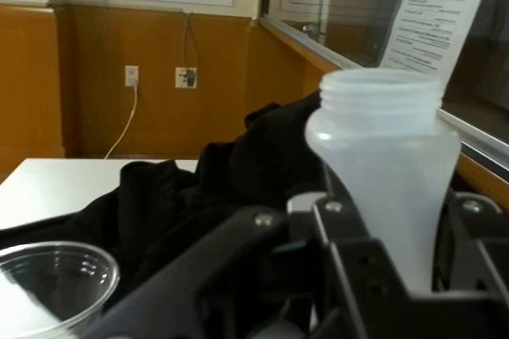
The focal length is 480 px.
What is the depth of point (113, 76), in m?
2.979
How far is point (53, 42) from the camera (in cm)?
246.8
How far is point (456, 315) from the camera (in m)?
0.091
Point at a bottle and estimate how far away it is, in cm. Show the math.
Location: (394, 176)
Endpoints: (323, 162), (448, 189)
Size in pixels = sqrt((448 - 323)^2 + (189 - 162)^2) = 128 px
Physical size: about 4.0 cm
Distance = focal length * physical size / size in pixels = 480 * 4.0 / 128 = 15.0 cm
